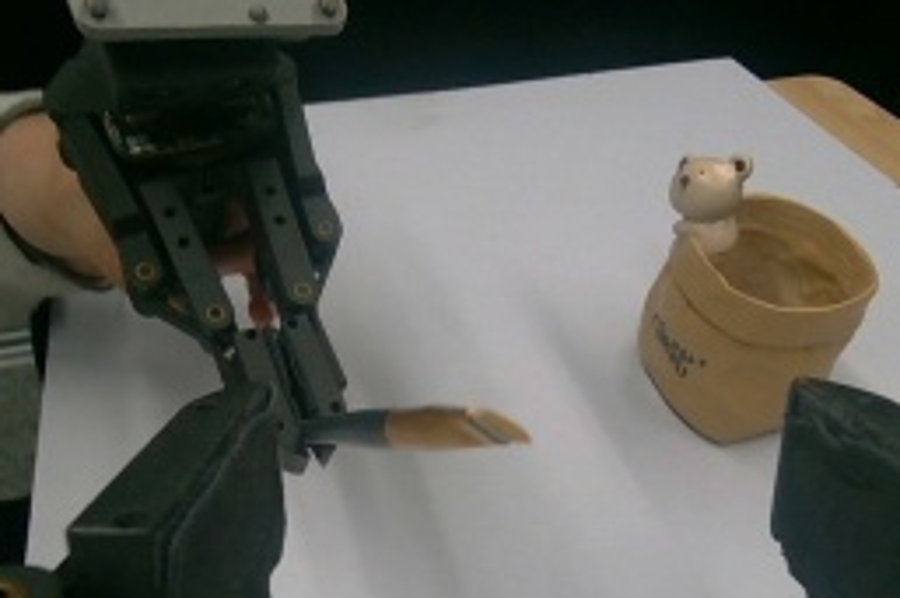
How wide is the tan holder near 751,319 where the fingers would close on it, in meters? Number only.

0.074

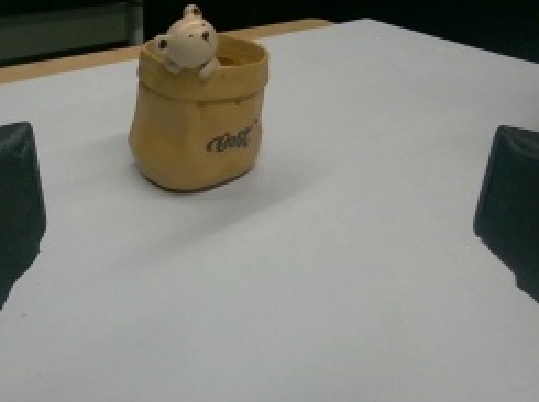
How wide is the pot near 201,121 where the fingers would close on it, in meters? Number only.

0.076

